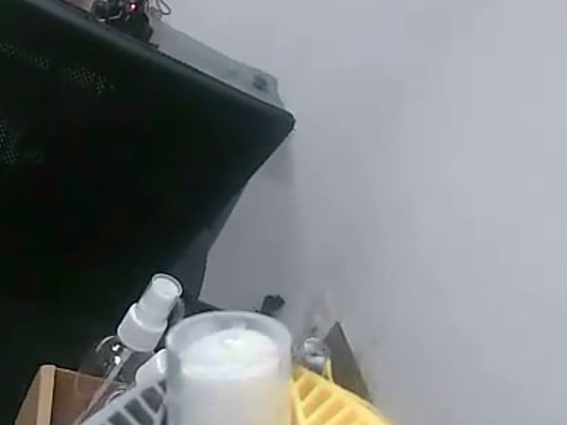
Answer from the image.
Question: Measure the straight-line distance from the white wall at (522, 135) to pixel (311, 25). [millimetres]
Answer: 1004

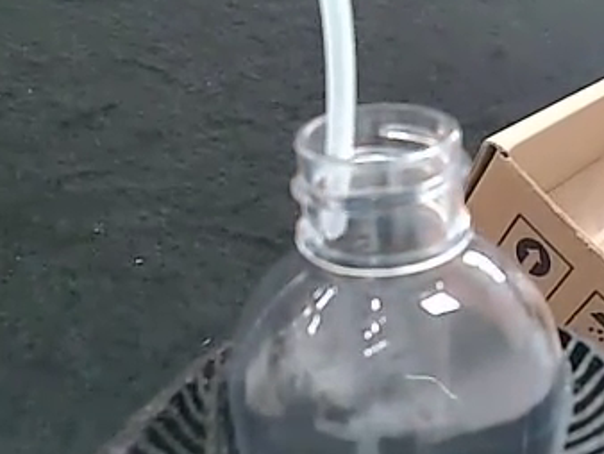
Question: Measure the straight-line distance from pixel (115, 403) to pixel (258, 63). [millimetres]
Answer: 146

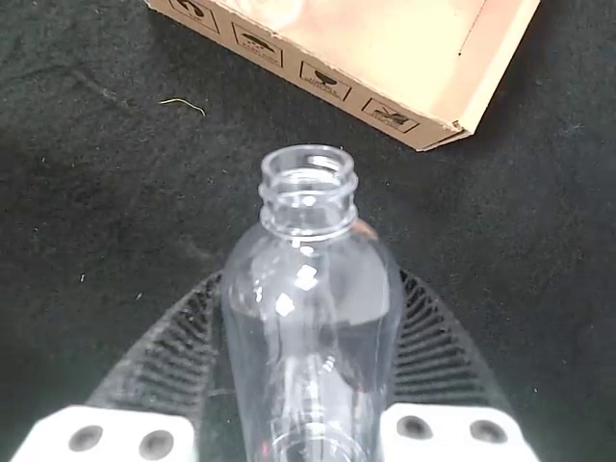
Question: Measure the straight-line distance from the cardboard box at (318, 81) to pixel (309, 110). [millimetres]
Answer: 26

